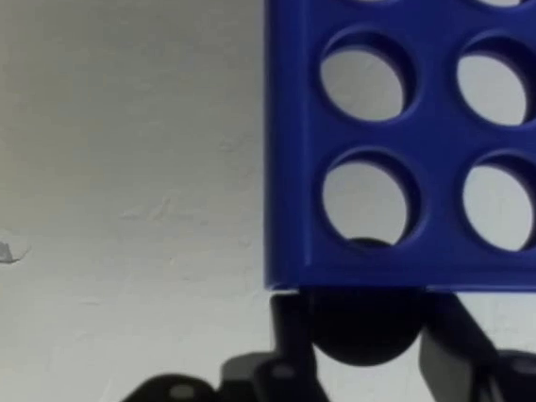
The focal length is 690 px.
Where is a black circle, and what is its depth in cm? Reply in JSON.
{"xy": [366, 342], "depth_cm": 16.7}
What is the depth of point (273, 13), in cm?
17.9
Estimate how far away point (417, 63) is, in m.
0.18
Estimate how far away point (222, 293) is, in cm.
26.3
